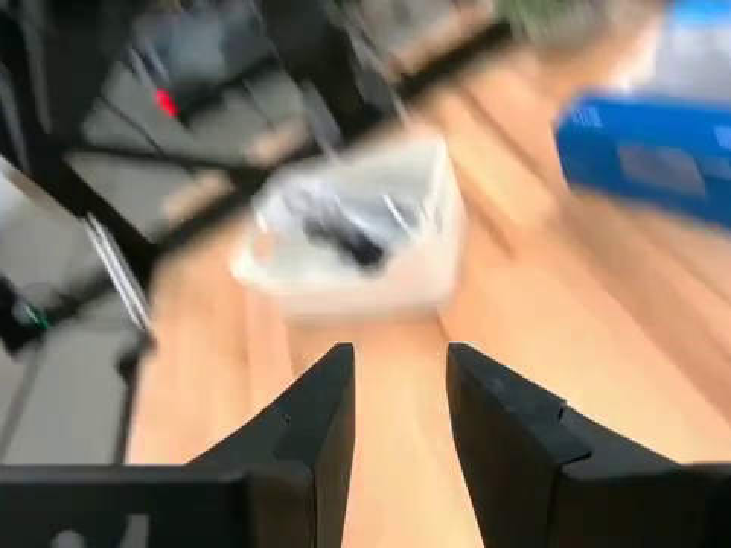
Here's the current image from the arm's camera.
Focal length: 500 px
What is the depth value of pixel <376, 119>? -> 64.7 centimeters.
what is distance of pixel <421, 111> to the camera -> Roughly 62.7 centimeters.
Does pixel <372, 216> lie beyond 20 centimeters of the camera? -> yes
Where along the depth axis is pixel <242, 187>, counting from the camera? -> I'd say 69.3 centimeters.
